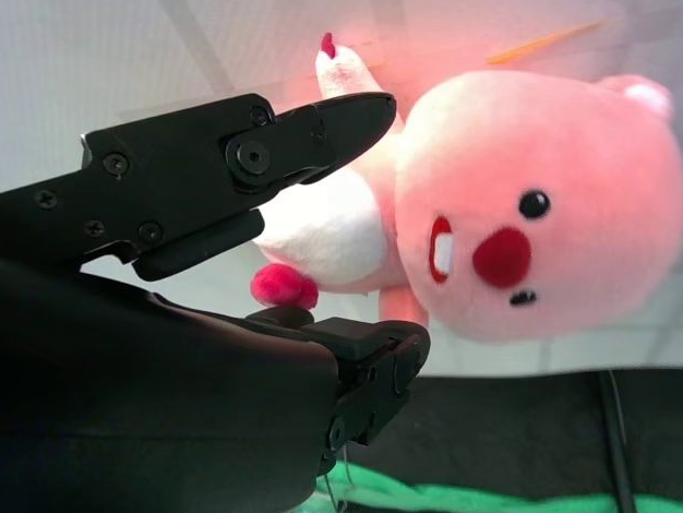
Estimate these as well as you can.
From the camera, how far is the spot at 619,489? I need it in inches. ~22.2 in.
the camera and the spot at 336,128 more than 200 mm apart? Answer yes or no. No.
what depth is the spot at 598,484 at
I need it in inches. ~22.7 in.
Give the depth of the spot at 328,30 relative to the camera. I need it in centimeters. ~18.3 cm.
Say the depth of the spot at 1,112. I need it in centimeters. ~23.9 cm.
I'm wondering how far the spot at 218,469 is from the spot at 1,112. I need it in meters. ~0.265 m.
